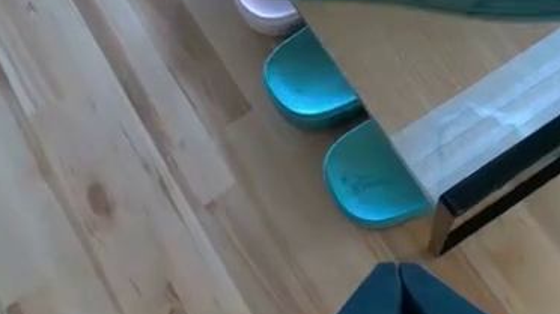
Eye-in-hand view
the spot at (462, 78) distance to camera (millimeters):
242
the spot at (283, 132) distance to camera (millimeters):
421
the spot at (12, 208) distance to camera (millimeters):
464
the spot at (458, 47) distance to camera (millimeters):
248
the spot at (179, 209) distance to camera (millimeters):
423
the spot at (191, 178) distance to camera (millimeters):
429
